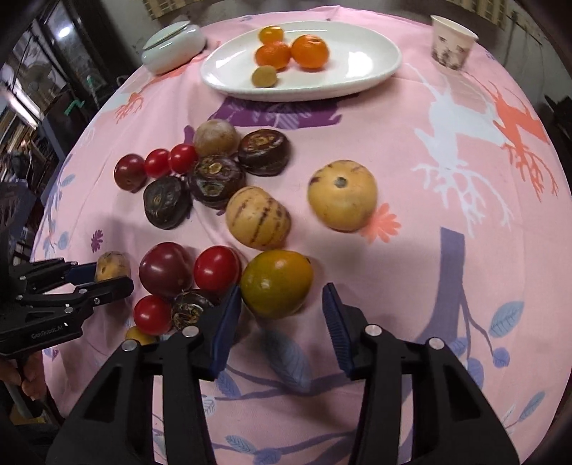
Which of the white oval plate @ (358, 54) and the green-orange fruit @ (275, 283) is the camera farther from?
the white oval plate

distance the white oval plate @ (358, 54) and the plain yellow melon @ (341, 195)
24.9 centimetres

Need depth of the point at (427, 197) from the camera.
14.1 centimetres

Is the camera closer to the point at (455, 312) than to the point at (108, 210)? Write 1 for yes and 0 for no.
1

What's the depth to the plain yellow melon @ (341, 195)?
12.5 centimetres

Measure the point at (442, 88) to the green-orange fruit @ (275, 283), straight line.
29.6 centimetres

